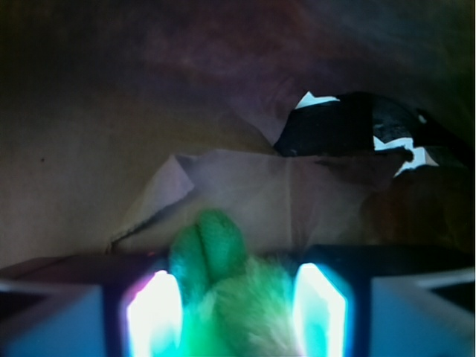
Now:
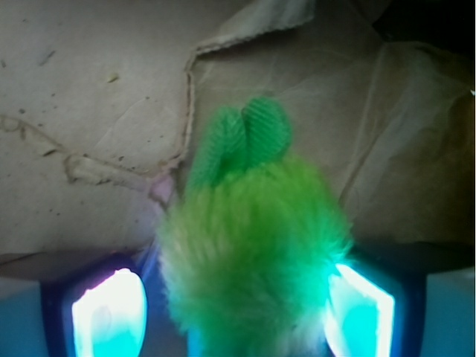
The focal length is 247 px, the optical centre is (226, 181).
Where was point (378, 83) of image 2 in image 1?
[291, 197]
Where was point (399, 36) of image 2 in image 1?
[298, 151]
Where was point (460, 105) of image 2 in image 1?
[367, 205]
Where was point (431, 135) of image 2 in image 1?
[348, 236]
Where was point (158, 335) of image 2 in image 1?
out of view
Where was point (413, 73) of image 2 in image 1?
[319, 184]
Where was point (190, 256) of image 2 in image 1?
out of view
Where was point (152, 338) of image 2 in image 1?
out of view
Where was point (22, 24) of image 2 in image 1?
out of view
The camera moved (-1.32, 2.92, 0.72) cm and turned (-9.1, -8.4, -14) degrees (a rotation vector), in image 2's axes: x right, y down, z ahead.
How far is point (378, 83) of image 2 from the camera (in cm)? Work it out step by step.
In image 1: (291, 197)
Lens distortion: too large to triangulate
Estimated depth ≈ 7.2 cm
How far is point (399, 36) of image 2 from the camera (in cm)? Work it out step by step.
In image 1: (298, 151)
Lens distortion: too large to triangulate
Estimated depth ≈ 6.8 cm
